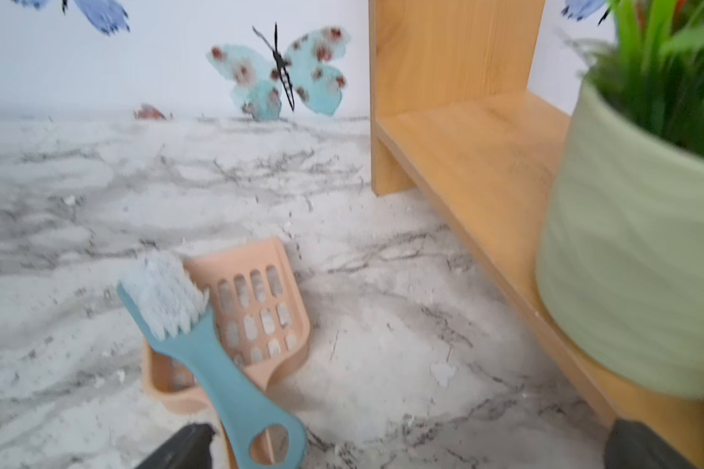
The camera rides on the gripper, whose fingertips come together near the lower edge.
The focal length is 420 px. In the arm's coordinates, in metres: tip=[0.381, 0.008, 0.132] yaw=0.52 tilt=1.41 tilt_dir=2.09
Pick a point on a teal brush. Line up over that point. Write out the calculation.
Teal brush: pixel (214, 361)
Where the gripper would land: below the picture
Error right in the picture ≈ -0.093 m
Error up in the picture ≈ 0.085 m
Picture right, in the arm's axes = (cos(yaw), sin(yaw)) = (cos(0.52), sin(0.52)) = (0.868, 0.497)
Picture up, in the arm's axes = (-sin(yaw), cos(yaw)) = (-0.497, 0.868)
Move = error right * picture right + error up * picture up = -0.093 * (0.868, 0.497) + 0.085 * (-0.497, 0.868) = (-0.123, 0.028) m
Target = tip + move = (0.381, 0.008) + (-0.123, 0.028) = (0.258, 0.036) m
Distance to move = sqrt((-0.123)^2 + 0.028^2) = 0.126 m
Lined up to begin with (within 0.02 m)? 0.126 >= 0.02, so no
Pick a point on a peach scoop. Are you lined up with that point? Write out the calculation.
Peach scoop: pixel (252, 320)
Where the gripper would land: below the picture
Error right in the picture ≈ -0.090 m
Error up in the picture ≈ 0.128 m
Picture right, in the arm's axes = (cos(yaw), sin(yaw)) = (cos(0.52), sin(0.52)) = (0.868, 0.497)
Picture up, in the arm's axes = (-sin(yaw), cos(yaw)) = (-0.497, 0.868)
Move = error right * picture right + error up * picture up = -0.090 * (0.868, 0.497) + 0.128 * (-0.497, 0.868) = (-0.142, 0.066) m
Target = tip + move = (0.381, 0.008) + (-0.142, 0.066) = (0.239, 0.074) m
Distance to move = sqrt((-0.142)^2 + 0.066^2) = 0.157 m
Lined up (within 0.02 m)? 0.157 >= 0.02, so no
